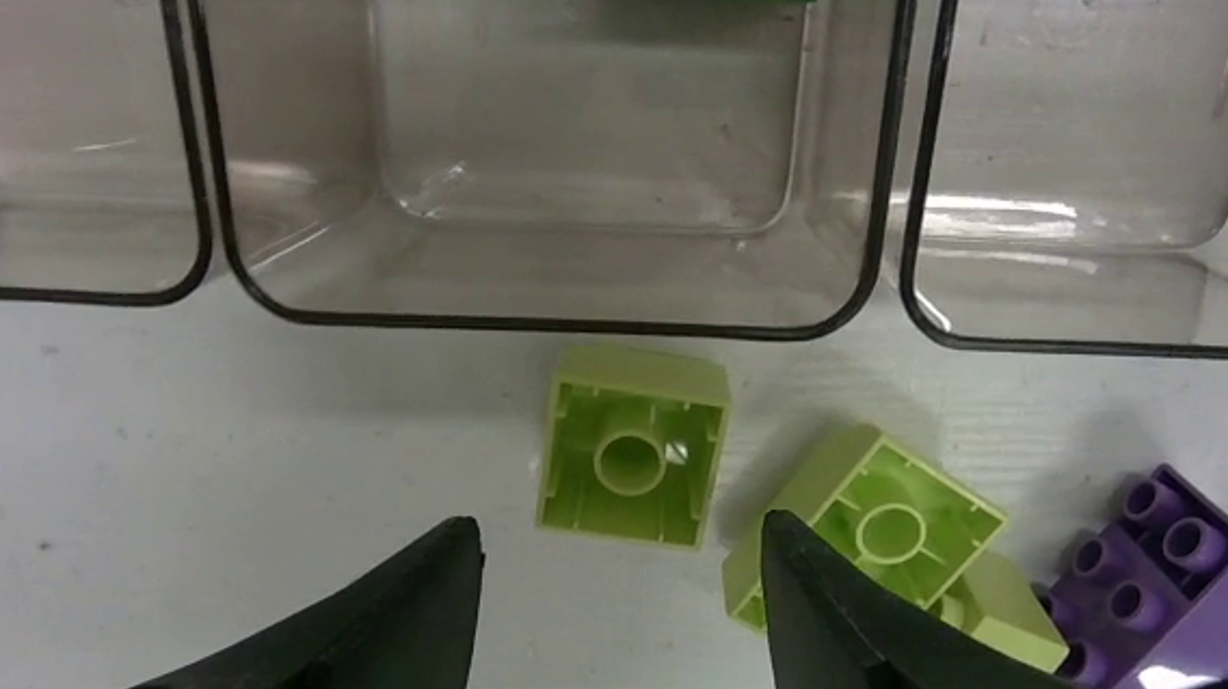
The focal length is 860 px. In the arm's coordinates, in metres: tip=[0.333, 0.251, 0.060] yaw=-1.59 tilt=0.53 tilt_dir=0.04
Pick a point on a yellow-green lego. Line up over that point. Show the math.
Yellow-green lego: at (638, 415)
Spot straight below the gripper: (624, 504)
Offset right in the picture ≈ 0.003 m
Offset up in the picture ≈ 0.017 m
Picture right, in the arm's axes = (cos(yaw), sin(yaw)) = (cos(-1.59), sin(-1.59)) = (-0.019, -1.000)
Picture up, in the arm's axes = (-sin(yaw), cos(yaw)) = (1.000, -0.019)
Move = offset right × picture right + offset up × picture up = 0.003 × (-0.019, -1.000) + 0.017 × (1.000, -0.019) = (0.017, -0.003) m
Goal = tip + move = (0.333, 0.251) + (0.017, -0.003) = (0.350, 0.248) m
Distance to move = √(0.017² + (-0.003)²) = 0.017 m
Lined up to begin with (within 0.02 m)? 0.017 < 0.02, so yes
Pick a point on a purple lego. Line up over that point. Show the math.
Purple lego: at (1168, 603)
Spot straight below the gripper: (624, 504)
Offset right in the picture ≈ 0.102 m
Offset up in the picture ≈ -0.019 m
Picture right, in the arm's axes = (cos(yaw), sin(yaw)) = (cos(-1.59), sin(-1.59)) = (-0.019, -1.000)
Picture up, in the arm's axes = (-sin(yaw), cos(yaw)) = (1.000, -0.019)
Move = offset right × picture right + offset up × picture up = 0.102 × (-0.019, -1.000) + (-0.019) × (1.000, -0.019) = (-0.021, -0.102) m
Goal = tip + move = (0.333, 0.251) + (-0.021, -0.102) = (0.312, 0.149) m
Distance to move = √((-0.021)² + (-0.102)²) = 0.104 m
Lined up to begin with (within 0.02 m)? 0.104 ≥ 0.02, so no
